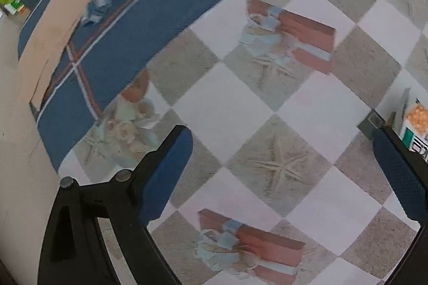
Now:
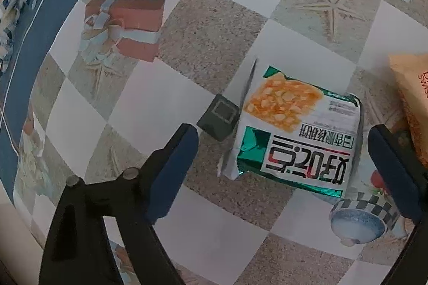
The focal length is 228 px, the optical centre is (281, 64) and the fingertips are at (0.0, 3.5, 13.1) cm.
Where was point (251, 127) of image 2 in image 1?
[408, 128]
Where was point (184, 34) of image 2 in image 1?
[352, 62]
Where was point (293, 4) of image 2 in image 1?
[415, 61]
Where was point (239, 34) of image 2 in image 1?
[386, 72]
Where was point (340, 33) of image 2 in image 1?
out of view
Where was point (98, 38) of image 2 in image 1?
[267, 38]
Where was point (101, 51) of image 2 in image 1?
[273, 51]
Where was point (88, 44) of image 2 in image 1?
[253, 39]
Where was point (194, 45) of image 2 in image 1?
[360, 72]
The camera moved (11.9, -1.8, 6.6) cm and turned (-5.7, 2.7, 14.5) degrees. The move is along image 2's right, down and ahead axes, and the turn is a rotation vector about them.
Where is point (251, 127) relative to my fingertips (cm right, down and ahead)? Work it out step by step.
Same point in image 1: (408, 128)
Lens distortion: too large to triangulate
Estimated depth ≈ 10.4 cm
Right of the camera = (x - centre x) × depth / focal length = (251 - 281) × 10.4 / 228 = -1.4 cm
Down from the camera = (y - centre y) × depth / focal length = (127 - 64) × 10.4 / 228 = 2.9 cm
From the fingertips = (right, down, depth) - fingertips = (-1.4, 2.9, 10.4) - (0.0, 3.5, 13.1) = (-1.4, -0.6, -2.7) cm
Between the fingers? maybe
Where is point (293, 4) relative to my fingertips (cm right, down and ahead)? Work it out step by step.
Same point in image 1: (415, 61)
Lens distortion: too large to triangulate
Estimated depth ≈ 15.5 cm
Right of the camera = (x - centre x) × depth / focal length = (293 - 281) × 15.5 / 228 = 0.8 cm
Down from the camera = (y - centre y) × depth / focal length = (4 - 64) × 15.5 / 228 = -4.1 cm
From the fingertips = (right, down, depth) - fingertips = (0.8, -4.1, 15.5) - (0.0, 3.5, 13.1) = (0.8, -7.6, 2.4) cm
Between the fingers? no
